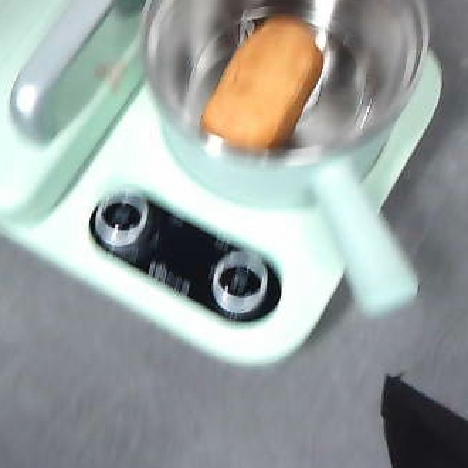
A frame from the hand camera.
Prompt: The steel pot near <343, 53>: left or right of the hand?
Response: right

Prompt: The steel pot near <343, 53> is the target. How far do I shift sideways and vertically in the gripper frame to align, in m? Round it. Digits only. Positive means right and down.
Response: (0.09, -0.04)

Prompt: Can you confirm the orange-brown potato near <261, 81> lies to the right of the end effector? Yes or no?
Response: Yes

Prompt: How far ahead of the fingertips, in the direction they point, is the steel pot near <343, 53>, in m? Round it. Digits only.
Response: 0.29

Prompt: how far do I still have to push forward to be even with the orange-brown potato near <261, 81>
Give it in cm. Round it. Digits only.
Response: 25

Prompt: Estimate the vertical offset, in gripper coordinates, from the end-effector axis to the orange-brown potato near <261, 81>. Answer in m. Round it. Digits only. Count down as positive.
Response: -0.03

